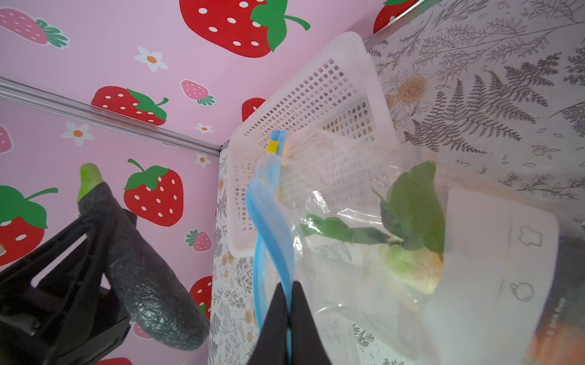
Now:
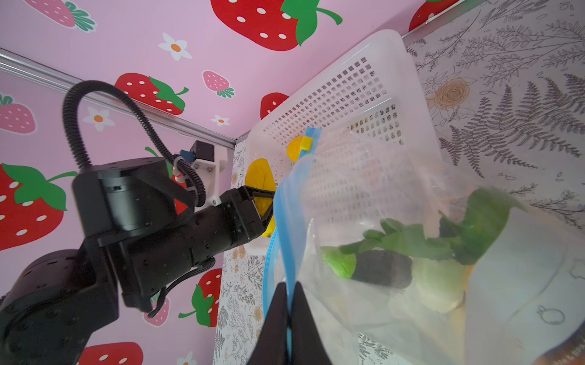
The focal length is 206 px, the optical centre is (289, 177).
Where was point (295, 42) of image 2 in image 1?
[268, 48]
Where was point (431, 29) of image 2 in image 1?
[392, 31]
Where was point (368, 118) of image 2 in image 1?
[342, 117]
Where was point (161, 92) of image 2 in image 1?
[141, 104]
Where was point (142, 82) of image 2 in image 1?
[120, 95]
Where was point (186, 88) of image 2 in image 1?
[165, 99]
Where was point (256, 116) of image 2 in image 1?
[238, 122]
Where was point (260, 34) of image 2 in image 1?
[233, 42]
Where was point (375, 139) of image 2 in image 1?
[344, 136]
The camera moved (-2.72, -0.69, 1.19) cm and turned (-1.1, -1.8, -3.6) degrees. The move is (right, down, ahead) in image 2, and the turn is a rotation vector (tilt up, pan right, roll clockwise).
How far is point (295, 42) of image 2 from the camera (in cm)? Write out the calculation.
Same point in image 1: (268, 48)
Lens distortion: small, but non-square pixels can throw off triangulation
Depth ≈ 41.2 cm
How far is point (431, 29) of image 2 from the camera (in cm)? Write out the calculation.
Same point in image 1: (392, 31)
Lens distortion: small, but non-square pixels can throw off triangulation
Depth ≈ 33.9 cm
